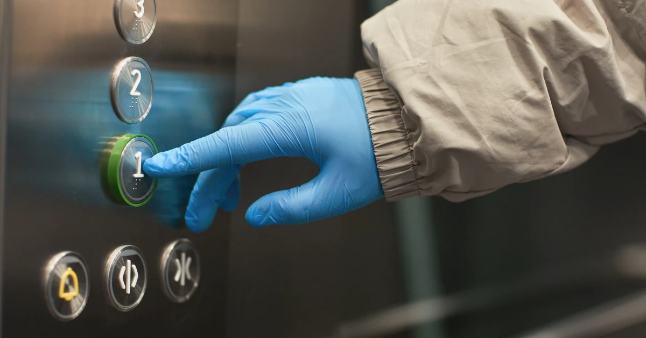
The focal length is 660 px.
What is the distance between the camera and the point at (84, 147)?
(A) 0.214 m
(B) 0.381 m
B
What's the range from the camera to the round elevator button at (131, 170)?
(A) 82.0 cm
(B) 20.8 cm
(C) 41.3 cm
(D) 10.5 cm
C
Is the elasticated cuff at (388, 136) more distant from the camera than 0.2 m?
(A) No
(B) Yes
B
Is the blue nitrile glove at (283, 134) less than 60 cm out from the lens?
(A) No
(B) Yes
B
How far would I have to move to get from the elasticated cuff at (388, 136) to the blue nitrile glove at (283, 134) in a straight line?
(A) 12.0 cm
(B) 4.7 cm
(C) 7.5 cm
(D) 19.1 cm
C
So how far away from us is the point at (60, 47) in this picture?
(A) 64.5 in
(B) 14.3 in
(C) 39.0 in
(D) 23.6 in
B
